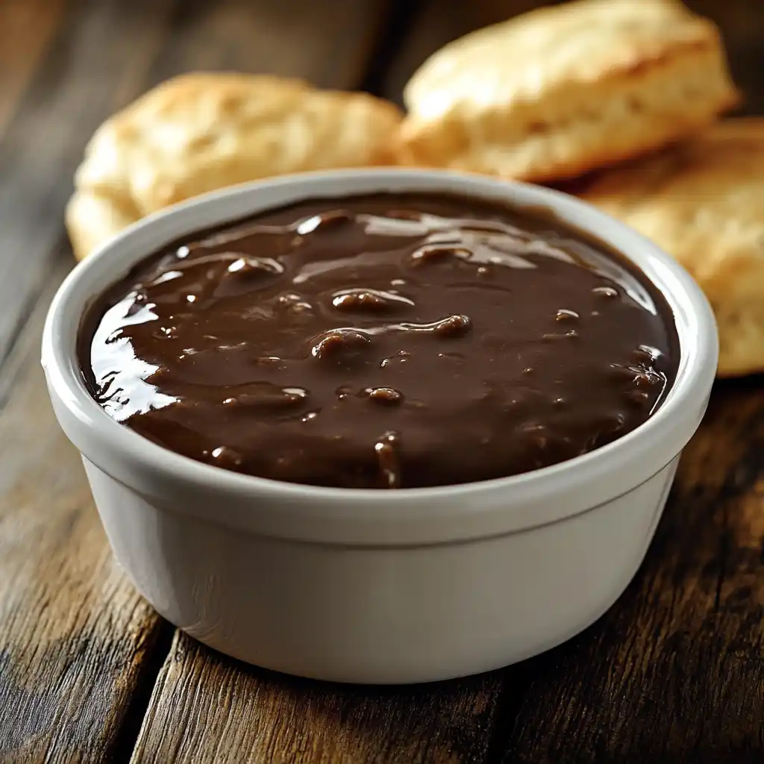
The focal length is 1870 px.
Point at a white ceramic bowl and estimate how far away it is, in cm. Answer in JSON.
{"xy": [377, 541], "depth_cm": 28.9}
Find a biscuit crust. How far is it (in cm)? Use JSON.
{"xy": [219, 144], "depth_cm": 42.1}
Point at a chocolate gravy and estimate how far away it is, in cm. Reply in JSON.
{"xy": [383, 345], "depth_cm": 31.9}
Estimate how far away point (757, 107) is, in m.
0.52
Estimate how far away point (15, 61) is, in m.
0.54
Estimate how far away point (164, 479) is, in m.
0.29
